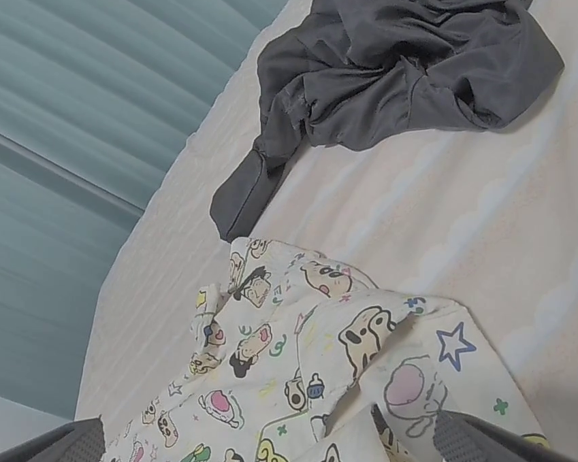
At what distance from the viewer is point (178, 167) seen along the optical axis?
1.136 m

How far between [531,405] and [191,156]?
103.3 centimetres

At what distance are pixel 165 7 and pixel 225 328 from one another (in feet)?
4.627

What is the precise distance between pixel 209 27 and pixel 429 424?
155.8cm

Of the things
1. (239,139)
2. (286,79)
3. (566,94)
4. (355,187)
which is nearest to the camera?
(566,94)

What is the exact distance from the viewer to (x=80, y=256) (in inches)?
61.64

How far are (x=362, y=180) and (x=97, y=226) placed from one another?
155.5cm

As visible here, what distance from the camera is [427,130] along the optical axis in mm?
280

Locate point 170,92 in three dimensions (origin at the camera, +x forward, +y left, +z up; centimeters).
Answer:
(138.9, 49.2, 59.2)

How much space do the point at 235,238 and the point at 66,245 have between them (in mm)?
1474

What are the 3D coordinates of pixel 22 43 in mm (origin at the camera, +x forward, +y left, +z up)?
(1090, 1052, 775)

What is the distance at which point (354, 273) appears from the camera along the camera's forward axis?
0.260m

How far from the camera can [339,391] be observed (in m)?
0.204

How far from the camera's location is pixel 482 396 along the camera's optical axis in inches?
6.06

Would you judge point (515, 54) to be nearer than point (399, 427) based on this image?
No

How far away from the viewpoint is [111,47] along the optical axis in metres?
1.234

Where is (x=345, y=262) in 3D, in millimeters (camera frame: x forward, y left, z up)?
(282, -46, -26)

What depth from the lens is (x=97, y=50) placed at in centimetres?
121.6

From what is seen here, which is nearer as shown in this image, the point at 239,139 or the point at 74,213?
the point at 239,139

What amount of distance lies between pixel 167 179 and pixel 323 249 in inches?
41.05

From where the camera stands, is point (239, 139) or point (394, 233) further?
point (239, 139)

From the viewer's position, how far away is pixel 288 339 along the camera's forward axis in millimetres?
277

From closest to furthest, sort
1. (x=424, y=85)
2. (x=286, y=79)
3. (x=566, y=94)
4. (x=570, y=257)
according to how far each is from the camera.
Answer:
1. (x=570, y=257)
2. (x=566, y=94)
3. (x=424, y=85)
4. (x=286, y=79)
